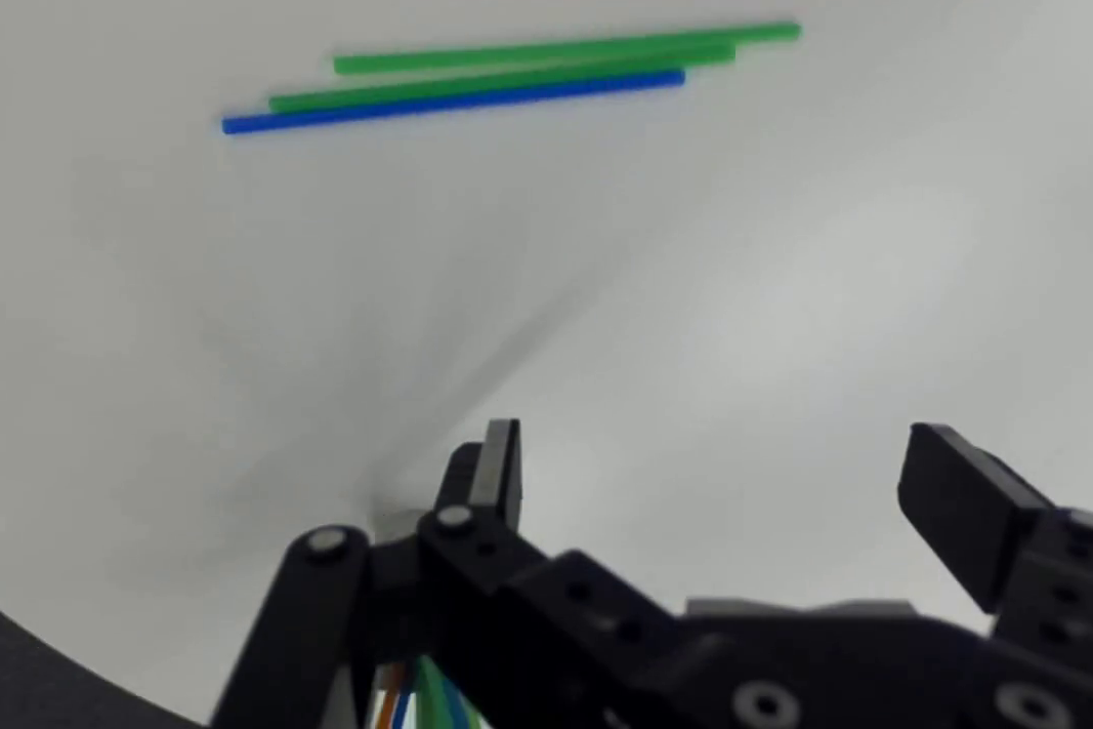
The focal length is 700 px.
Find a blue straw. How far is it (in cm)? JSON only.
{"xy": [258, 122], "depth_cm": 37.2}
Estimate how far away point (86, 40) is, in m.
0.343
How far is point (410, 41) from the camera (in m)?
0.363
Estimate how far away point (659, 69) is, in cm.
38.6
